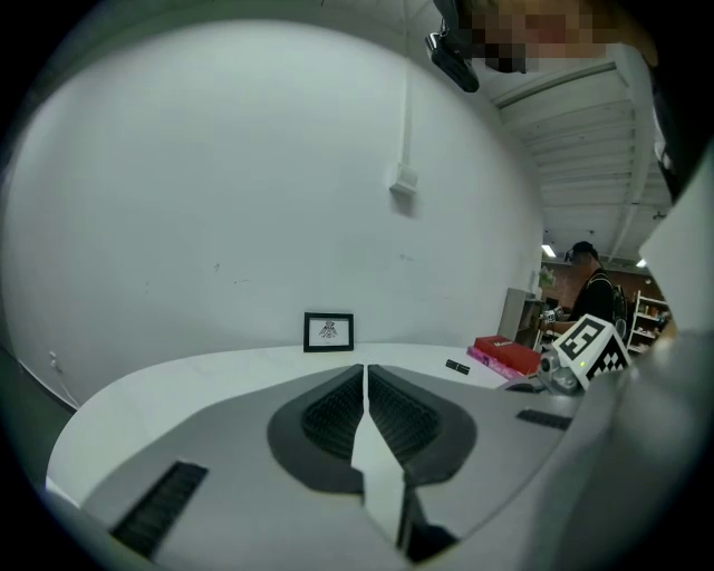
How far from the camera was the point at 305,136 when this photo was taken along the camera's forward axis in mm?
396

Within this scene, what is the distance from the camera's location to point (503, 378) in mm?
382

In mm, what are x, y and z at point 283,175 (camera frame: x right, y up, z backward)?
(-210, 303, -400)

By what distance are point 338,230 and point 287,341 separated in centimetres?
36.7

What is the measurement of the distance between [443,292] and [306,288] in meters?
0.557

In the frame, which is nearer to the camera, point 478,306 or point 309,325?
point 309,325

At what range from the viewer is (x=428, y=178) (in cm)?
57.7

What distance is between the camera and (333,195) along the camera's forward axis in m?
0.461

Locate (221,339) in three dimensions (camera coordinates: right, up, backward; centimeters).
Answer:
(-39.8, -16.0, -39.4)

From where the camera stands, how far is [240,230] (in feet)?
1.260

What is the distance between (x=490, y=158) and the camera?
733mm

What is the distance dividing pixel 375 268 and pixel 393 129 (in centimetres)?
52.7

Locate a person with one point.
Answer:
[591,296]

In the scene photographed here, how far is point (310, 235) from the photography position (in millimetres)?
457

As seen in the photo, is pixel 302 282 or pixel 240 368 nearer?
pixel 240 368

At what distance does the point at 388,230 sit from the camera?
1.785 ft

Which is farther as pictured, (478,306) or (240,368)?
(478,306)

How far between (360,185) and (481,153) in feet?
2.786
